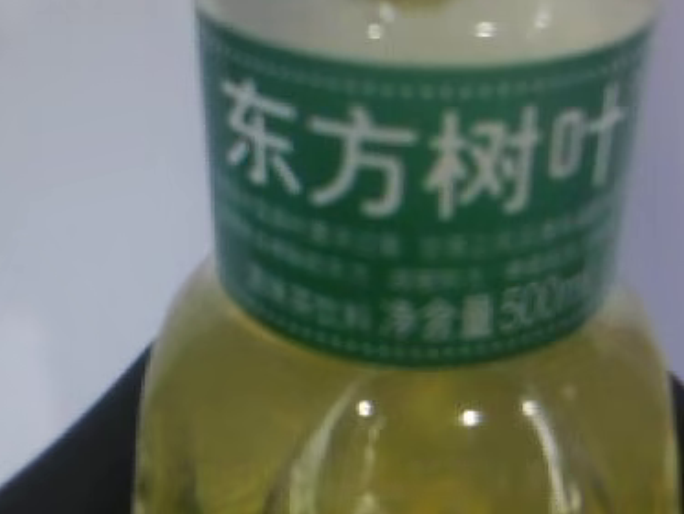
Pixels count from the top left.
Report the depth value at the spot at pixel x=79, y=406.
Looks like 0.273 m.
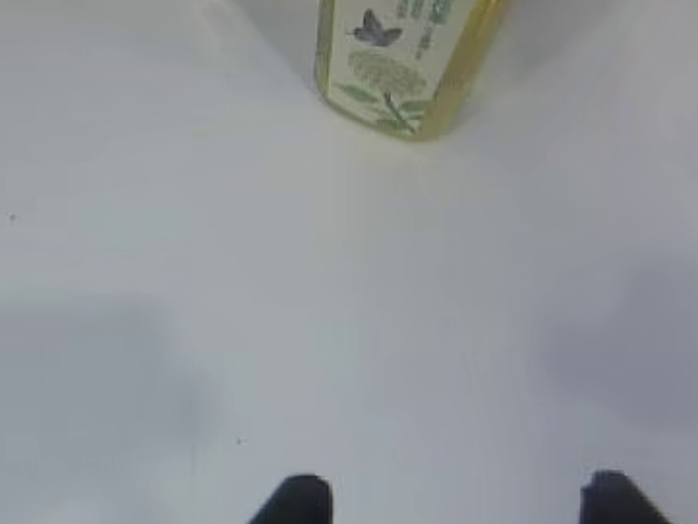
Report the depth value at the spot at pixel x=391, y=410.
Looks like 0.348 m.
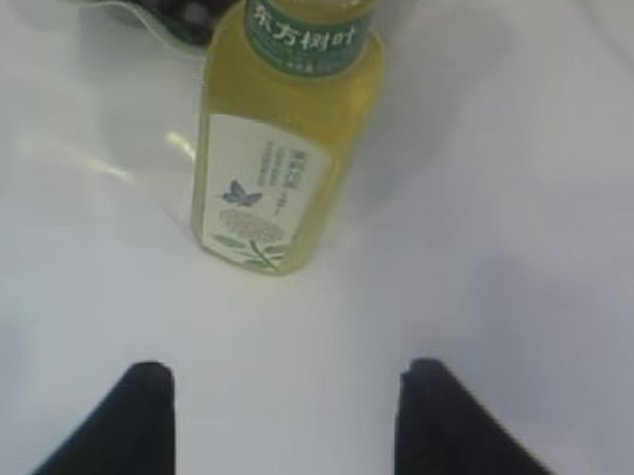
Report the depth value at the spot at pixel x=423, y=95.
Looks like 0.464 m.
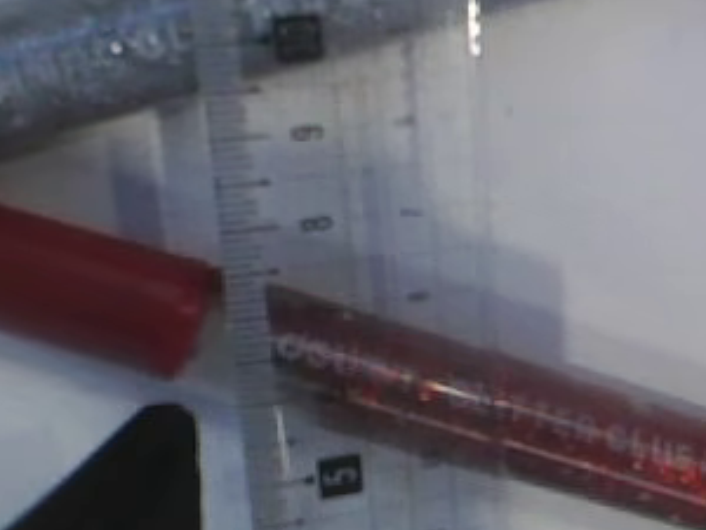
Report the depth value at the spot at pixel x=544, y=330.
Looks like 0.146 m.
